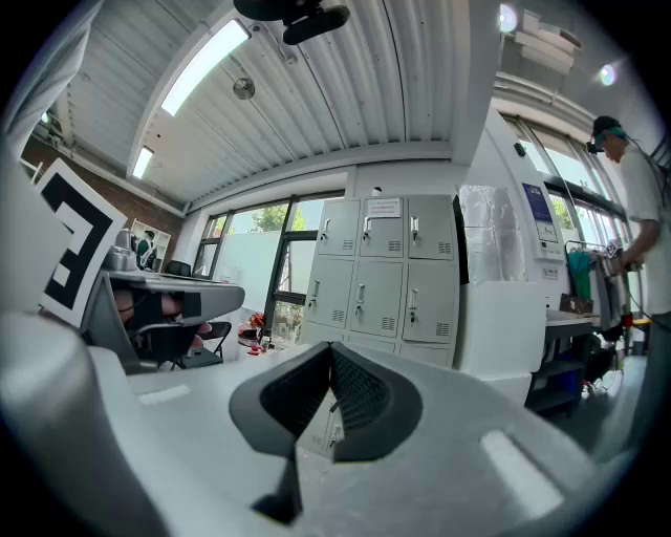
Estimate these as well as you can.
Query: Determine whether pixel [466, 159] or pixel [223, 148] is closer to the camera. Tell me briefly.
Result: Pixel [466, 159] is in front.
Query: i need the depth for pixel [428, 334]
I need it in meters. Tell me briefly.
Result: Looks like 0.71 m.
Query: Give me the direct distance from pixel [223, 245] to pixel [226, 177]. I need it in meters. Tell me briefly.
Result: Estimated: 1.29 m.
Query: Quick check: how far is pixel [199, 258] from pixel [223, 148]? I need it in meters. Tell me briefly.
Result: Best guess: 2.55 m.
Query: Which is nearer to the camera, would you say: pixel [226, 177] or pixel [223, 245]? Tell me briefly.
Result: I'd say pixel [226, 177].
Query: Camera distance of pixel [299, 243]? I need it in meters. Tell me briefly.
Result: Pixel [299, 243] sits about 2.15 m away.
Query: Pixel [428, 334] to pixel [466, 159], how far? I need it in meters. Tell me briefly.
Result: That's roughly 1.75 m.
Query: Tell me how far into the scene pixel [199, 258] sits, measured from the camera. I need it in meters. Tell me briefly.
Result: That's 3.04 m.
